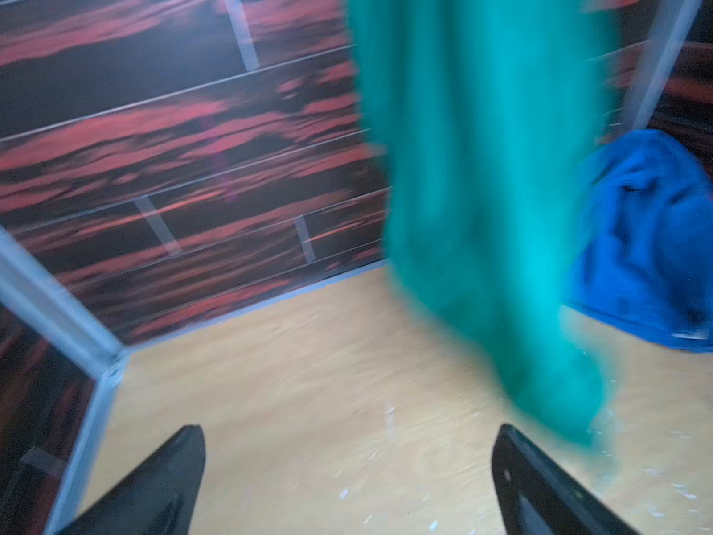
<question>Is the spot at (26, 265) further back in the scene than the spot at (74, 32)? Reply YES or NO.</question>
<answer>YES.</answer>
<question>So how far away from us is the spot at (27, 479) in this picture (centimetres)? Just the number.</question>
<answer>40.2</answer>
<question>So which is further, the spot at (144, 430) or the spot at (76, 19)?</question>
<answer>spot at (144, 430)</answer>
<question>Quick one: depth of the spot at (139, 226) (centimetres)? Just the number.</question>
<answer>47.6</answer>
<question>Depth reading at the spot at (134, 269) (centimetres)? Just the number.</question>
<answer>51.6</answer>
